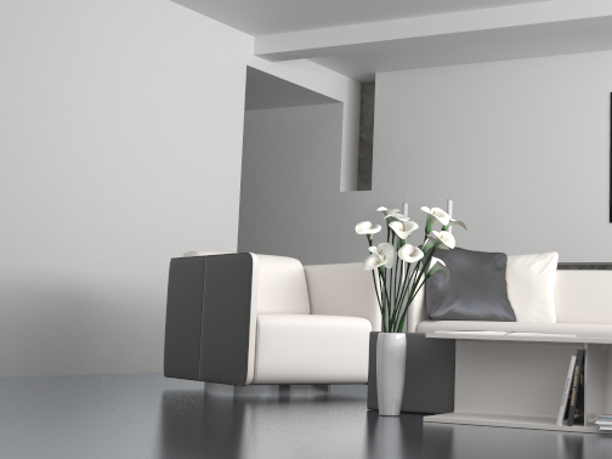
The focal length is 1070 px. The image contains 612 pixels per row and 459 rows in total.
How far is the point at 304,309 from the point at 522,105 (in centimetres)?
340

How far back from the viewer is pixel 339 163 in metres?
9.21

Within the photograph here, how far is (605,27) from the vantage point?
7.37m

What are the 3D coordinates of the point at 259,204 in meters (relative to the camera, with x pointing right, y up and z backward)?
(-0.41, 0.22, -9.64)

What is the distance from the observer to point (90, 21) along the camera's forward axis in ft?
22.1

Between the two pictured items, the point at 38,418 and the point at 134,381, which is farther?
the point at 134,381

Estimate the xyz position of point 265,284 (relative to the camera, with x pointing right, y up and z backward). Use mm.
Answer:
(-208, -288, -5673)

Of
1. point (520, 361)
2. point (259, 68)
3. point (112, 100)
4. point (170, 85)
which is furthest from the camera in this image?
point (259, 68)

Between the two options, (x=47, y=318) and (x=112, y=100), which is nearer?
(x=47, y=318)

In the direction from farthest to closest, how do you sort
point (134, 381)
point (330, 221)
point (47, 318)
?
point (330, 221)
point (47, 318)
point (134, 381)

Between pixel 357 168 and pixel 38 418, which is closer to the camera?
pixel 38 418

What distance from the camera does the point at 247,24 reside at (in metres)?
7.86

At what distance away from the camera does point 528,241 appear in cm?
819

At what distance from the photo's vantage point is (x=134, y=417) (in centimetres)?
378

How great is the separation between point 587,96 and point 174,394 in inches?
175

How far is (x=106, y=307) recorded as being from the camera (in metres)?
6.84

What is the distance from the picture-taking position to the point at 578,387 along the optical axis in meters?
3.58

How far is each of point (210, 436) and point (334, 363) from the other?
203 centimetres

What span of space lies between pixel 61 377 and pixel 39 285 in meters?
0.54

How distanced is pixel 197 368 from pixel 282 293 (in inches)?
25.8

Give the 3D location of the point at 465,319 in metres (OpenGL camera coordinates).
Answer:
(0.89, -0.51, -5.93)

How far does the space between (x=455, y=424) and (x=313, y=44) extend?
4615mm

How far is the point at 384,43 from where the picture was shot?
760 centimetres
